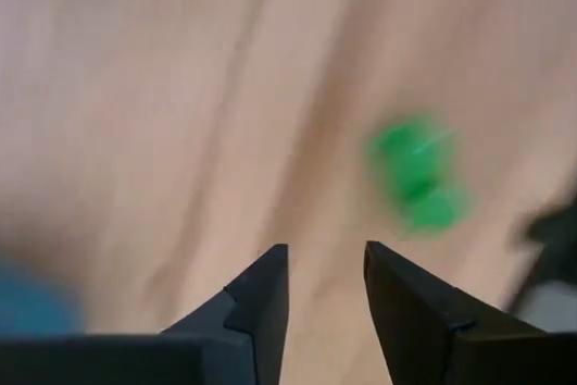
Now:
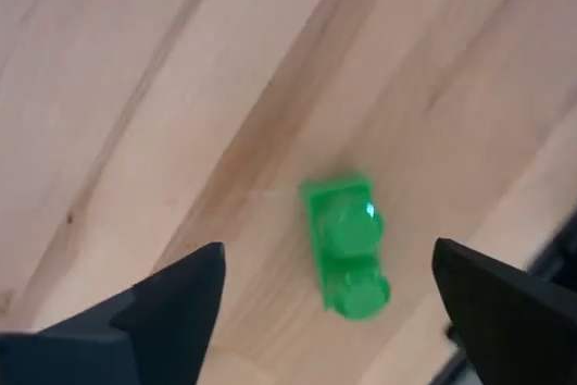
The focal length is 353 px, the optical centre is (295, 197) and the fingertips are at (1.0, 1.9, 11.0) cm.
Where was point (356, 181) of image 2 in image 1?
[410, 122]
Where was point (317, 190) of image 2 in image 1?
[380, 137]
